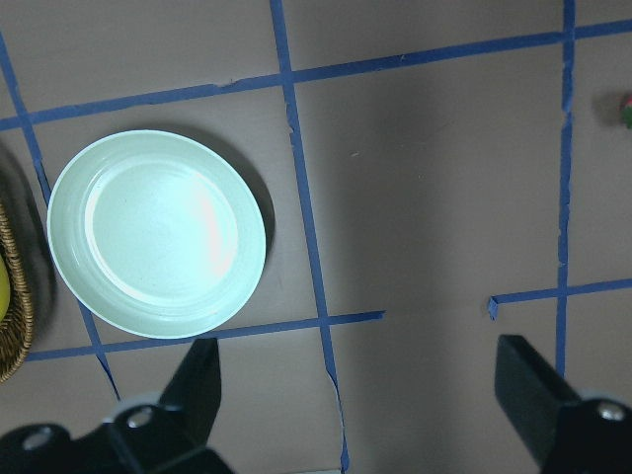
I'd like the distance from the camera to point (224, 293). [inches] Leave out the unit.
17.6
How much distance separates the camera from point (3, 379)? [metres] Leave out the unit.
0.451
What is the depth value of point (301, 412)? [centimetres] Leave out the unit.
50.6
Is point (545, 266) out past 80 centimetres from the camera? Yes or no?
no
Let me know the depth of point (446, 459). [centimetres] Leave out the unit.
52.4
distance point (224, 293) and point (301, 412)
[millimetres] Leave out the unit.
166
